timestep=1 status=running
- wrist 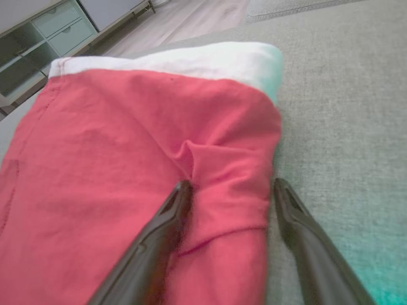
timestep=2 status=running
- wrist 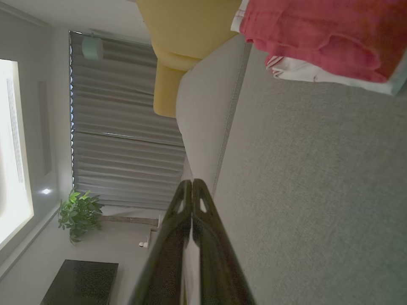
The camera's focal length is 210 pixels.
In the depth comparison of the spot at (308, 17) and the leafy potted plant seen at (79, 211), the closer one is the spot at (308, 17).
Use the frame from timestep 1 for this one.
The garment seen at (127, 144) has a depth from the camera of 11.7 centimetres.
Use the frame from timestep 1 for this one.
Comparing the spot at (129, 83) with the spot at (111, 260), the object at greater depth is the spot at (129, 83).
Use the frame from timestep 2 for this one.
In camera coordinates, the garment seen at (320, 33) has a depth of 12.2 centimetres.
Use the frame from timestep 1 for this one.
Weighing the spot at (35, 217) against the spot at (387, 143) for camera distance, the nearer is the spot at (387, 143).
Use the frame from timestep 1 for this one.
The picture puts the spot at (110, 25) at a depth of 220.9 centimetres.
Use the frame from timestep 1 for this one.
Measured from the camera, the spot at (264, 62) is 9.9 centimetres away.
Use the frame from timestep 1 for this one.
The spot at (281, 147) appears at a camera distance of 10.6 centimetres.
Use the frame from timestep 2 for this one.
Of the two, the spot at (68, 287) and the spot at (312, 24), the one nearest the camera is the spot at (312, 24).
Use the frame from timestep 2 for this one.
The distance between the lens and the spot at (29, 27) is 254.1 centimetres.
